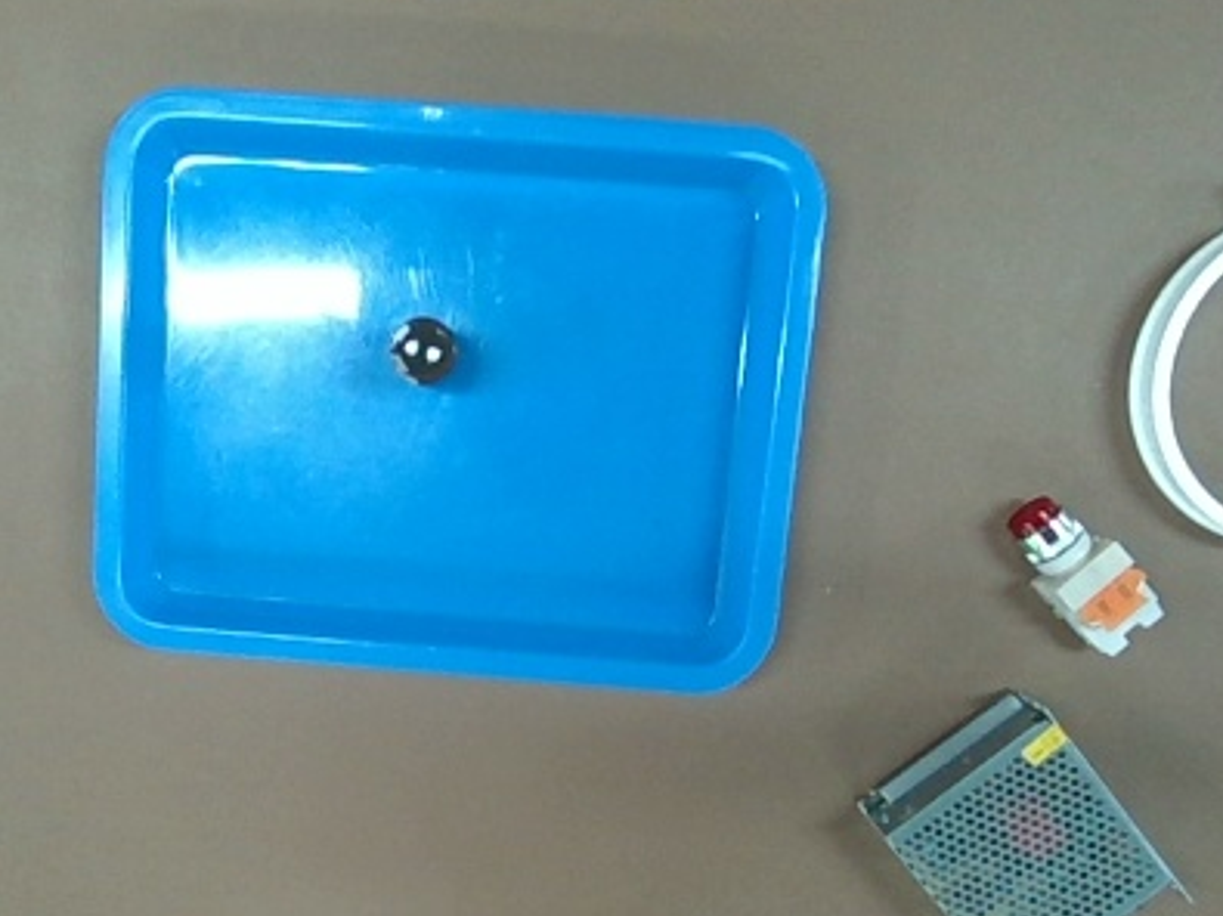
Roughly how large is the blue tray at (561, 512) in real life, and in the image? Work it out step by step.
True span ≈ 33.6 cm
Opposite edges: (101, 362), (801, 415)
Span in the image = sqrt((801 - 101)^2 + (415 - 362)^2) = 702 px
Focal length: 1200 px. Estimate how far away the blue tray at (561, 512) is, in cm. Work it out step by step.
Distance = focal length * true span / span in the image = 1200 * 33.6 / 702 = 57.4 cm
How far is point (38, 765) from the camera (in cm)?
63.9
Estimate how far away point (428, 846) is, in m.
0.64
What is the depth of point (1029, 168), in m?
0.57
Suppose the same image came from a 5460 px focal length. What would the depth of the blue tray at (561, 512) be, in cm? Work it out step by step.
Distance = focal length * true span / span in the image = 5460 * 33.6 / 702 = 261.3 cm
